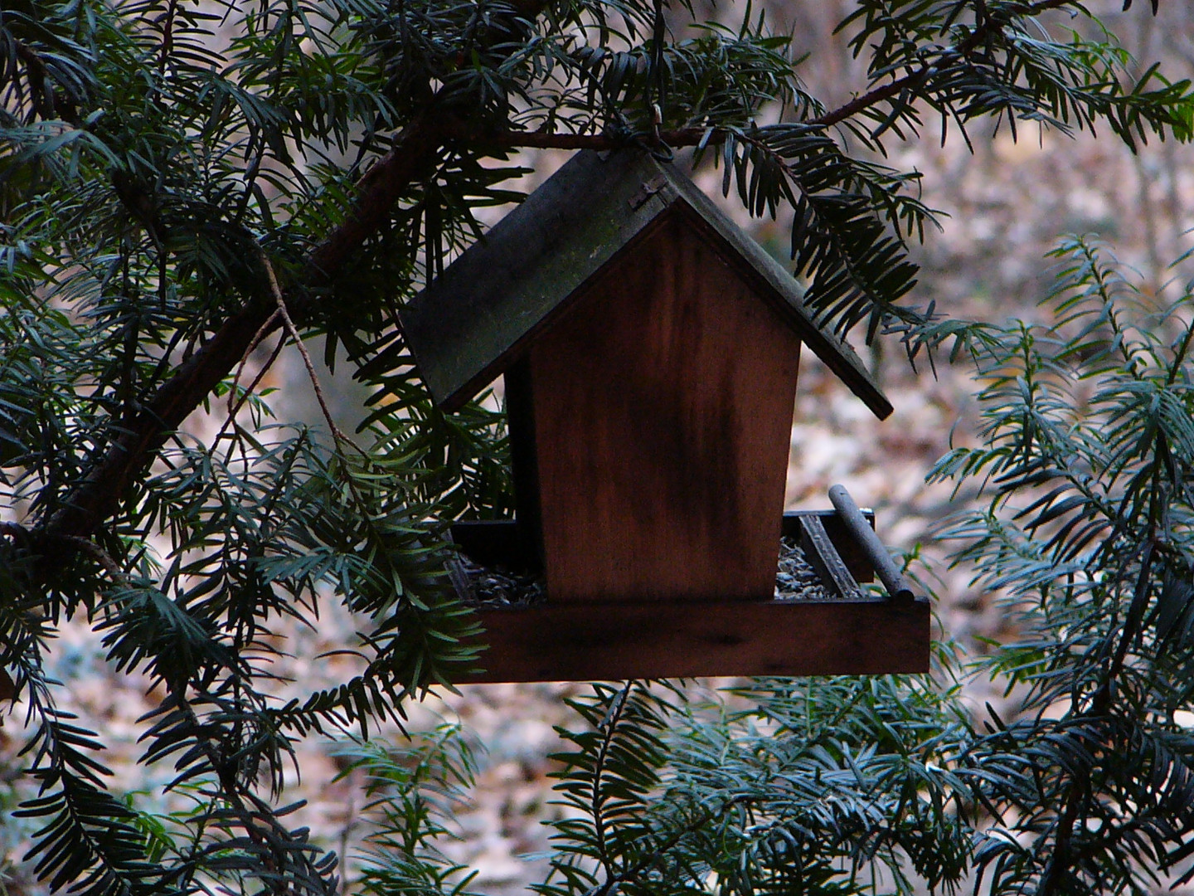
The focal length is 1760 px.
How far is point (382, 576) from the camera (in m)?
0.718
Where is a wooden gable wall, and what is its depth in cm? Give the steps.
Location: (662, 428)
Endpoints: (647, 596), (680, 216)
Size in pixels = √((680 − 647)² + (596 − 216)²) = 381 px
True size ≈ 17.9 cm
Distance = focal length × true size / size in pixels = 1760 × 17.9 / 381 = 82.7 cm
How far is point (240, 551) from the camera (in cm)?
72.5
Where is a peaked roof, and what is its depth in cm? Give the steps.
Location: (570, 257)
Endpoints: (415, 296), (770, 257)
Size in pixels = √((770 − 415)² + (296 − 257)²) = 357 px
True size ≈ 16.5 cm
Distance = focal length × true size / size in pixels = 1760 × 16.5 / 357 = 81.3 cm
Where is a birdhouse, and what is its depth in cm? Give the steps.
Location: (653, 441)
Endpoints: (539, 190), (761, 674)
Size in pixels = √((761 − 539)² + (674 − 190)²) = 532 px
True size ≈ 25.1 cm
Distance = focal length × true size / size in pixels = 1760 × 25.1 / 532 = 83.0 cm
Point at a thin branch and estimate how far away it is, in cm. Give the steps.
Location: (241, 334)
Endpoints: (55, 532), (439, 124)
Size in pixels = √((439 − 55)² + (532 − 124)²) = 560 px
True size ≈ 25.7 cm
Distance = focal length × true size / size in pixels = 1760 × 25.7 / 560 = 80.8 cm
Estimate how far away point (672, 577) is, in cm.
84.6
